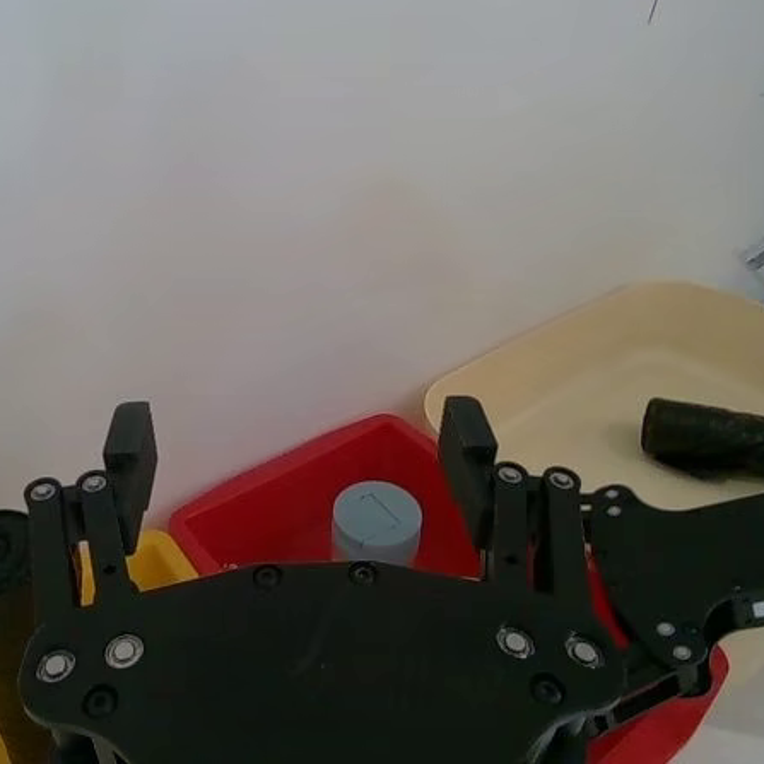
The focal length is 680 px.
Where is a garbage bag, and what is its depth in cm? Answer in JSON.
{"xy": [716, 436], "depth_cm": 47.7}
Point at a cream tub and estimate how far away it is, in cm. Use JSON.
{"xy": [588, 356], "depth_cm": 57.9}
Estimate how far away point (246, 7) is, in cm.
30.7
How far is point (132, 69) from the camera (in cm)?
29.2
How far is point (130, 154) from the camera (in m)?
0.307
